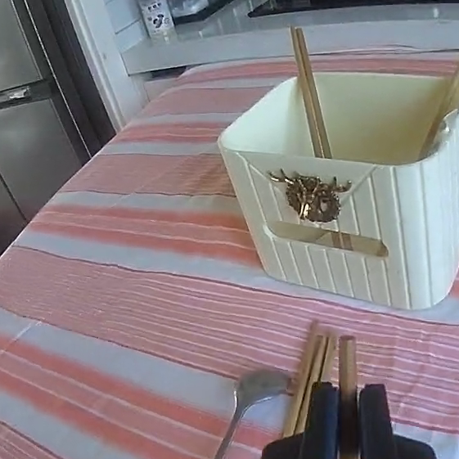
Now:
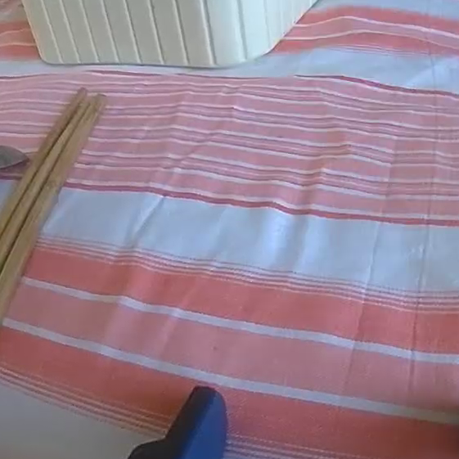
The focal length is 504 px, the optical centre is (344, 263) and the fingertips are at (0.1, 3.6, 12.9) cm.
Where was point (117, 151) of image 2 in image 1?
[357, 382]
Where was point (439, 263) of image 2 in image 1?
out of view
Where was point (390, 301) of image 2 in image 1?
out of view
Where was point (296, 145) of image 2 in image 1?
out of view
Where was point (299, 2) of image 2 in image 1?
out of view
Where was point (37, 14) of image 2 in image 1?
[267, 248]
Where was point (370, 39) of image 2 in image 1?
out of view
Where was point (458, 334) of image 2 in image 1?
out of view
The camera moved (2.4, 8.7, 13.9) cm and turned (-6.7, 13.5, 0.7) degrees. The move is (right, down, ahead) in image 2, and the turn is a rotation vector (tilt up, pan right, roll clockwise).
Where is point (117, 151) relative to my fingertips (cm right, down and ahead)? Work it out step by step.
In image 1: (357, 382)
Lens distortion: too large to triangulate
Estimated depth ≈ 18.8 cm
Right of the camera ≈ -9.3 cm
Down from the camera ≈ -4.6 cm
Offset = (right, down, depth) - fingertips = (-9.3, -4.6, 18.8) - (0.1, 3.6, 12.9) = (-9.4, -8.2, 5.9) cm
Between the fingers? no
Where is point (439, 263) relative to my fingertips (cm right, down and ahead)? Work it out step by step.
In image 1: out of view, so can't triangulate
Estimated depth ≈ 15.0 cm
Right of the camera = (x - centre x) × depth / focal length = (439 - 344) × 15.0 / 504 = 2.8 cm
Down from the camera = (y - centre y) × depth / focal length = (263 - 263) × 15.0 / 504 = 0.0 cm
Offset = (right, down, depth) - fingertips = (2.8, 0.0, 15.0) - (0.1, 3.6, 12.9) = (2.7, -3.6, 2.1) cm
Between the fingers? no
